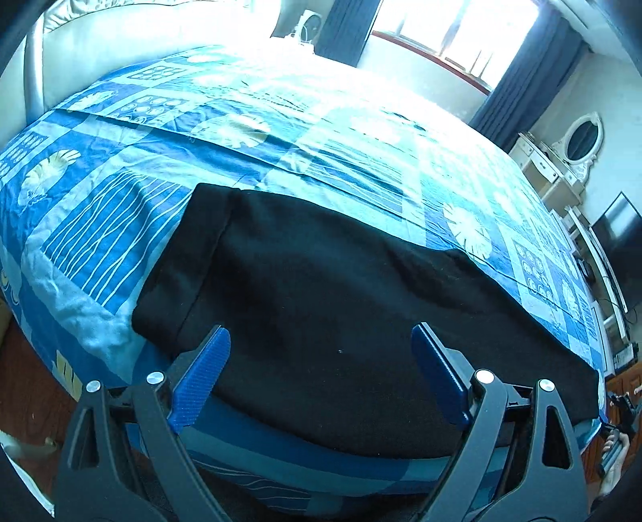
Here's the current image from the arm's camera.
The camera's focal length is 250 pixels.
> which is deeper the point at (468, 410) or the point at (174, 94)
The point at (174, 94)
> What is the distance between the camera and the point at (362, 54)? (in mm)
About 2171 mm
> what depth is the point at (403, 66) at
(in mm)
About 2169 mm
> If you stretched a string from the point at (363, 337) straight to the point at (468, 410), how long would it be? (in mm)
About 125 mm
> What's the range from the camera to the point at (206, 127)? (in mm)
About 335 mm
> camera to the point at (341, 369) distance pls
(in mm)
About 161 mm
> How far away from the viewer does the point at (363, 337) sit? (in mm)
About 181 mm
